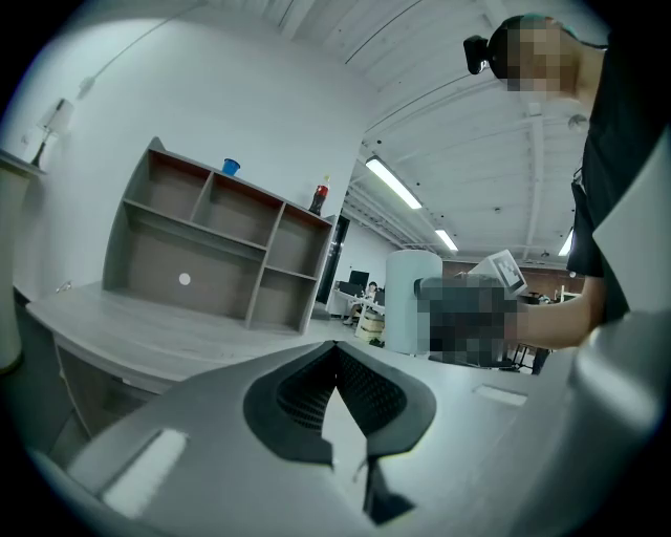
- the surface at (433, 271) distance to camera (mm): 181
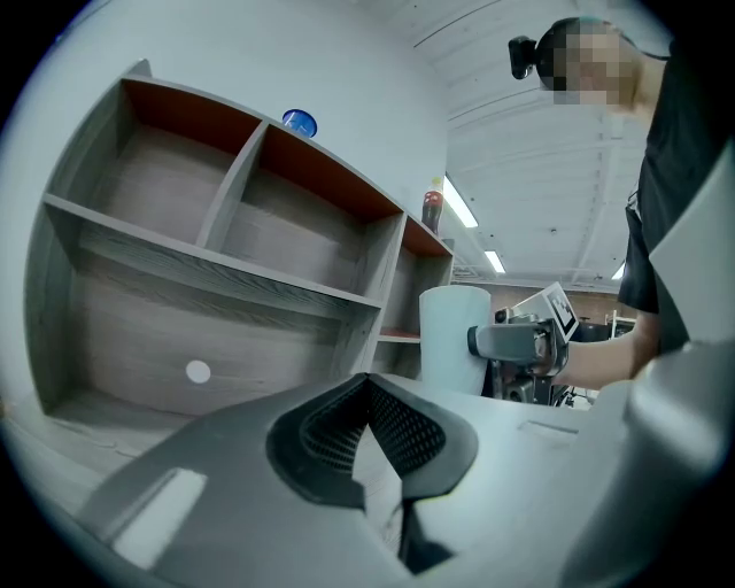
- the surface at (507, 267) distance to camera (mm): 3847
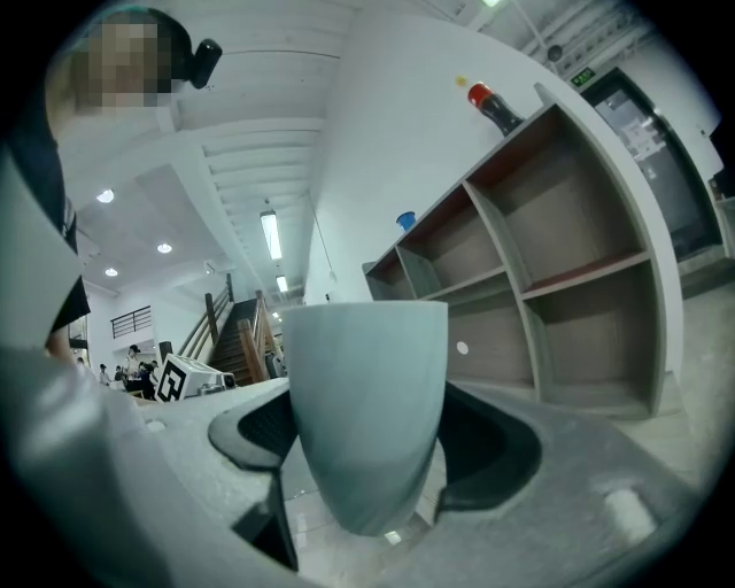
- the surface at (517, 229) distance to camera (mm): 336
